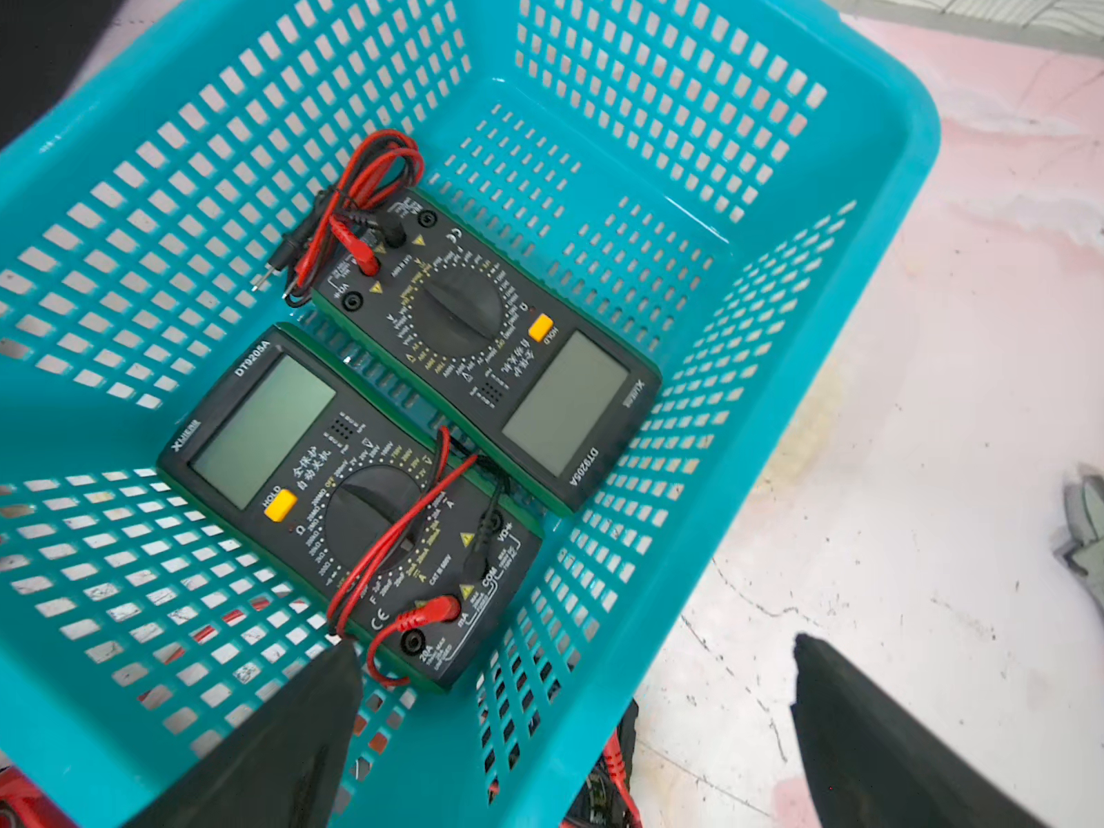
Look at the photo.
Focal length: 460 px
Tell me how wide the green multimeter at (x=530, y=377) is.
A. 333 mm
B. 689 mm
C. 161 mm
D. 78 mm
D
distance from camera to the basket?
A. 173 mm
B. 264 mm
B
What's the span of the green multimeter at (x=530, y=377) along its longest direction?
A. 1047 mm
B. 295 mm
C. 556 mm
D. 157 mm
D
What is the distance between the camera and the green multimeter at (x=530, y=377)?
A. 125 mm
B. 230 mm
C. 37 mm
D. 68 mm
B
